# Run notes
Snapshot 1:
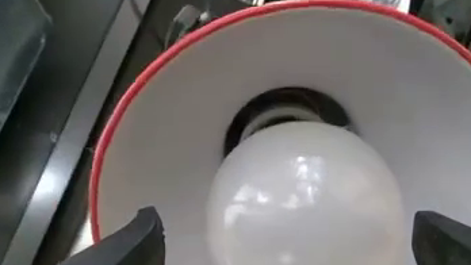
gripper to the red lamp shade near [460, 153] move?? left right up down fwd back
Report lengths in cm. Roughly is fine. Move 5 cm right, 1 cm up and 3 cm forward.
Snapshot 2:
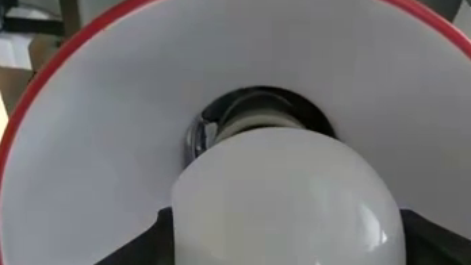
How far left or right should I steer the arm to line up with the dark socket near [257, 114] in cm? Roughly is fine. From here, 1 cm left.
